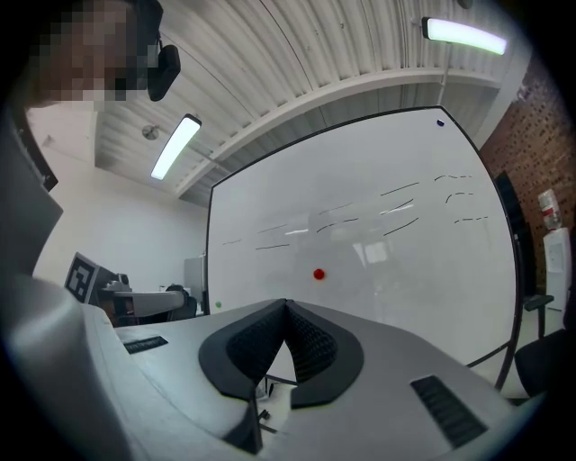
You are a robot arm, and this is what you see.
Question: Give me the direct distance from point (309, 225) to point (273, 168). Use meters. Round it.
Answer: Looks like 0.33m.

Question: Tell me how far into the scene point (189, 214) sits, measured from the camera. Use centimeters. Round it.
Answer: Depth: 281cm.

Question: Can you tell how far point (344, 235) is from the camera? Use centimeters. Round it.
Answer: Around 40cm.

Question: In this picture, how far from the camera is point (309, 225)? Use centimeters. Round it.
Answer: That's 45cm.

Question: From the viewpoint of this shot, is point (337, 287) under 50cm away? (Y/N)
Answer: Y

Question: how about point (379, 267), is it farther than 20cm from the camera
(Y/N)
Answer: Y

